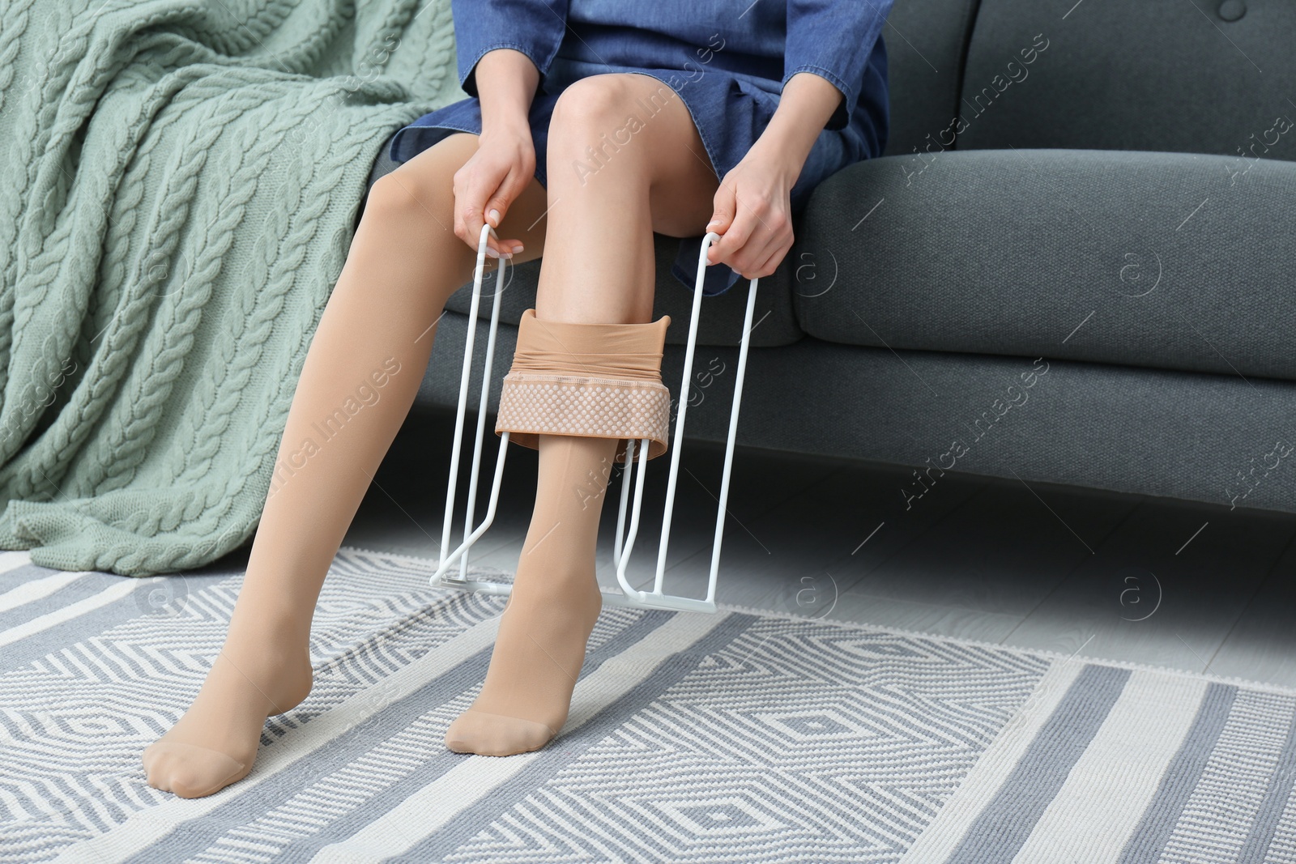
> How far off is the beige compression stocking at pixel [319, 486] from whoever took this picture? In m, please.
Approx. 1.299 metres.
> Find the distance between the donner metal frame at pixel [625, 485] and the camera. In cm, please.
Approx. 133.0 centimetres.
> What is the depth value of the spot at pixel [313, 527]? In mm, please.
Approx. 1291 millimetres.
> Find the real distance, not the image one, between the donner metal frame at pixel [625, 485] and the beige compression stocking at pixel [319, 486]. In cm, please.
Approx. 22.5 centimetres.
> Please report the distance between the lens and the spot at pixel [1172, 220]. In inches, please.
Approx. 56.8 inches.
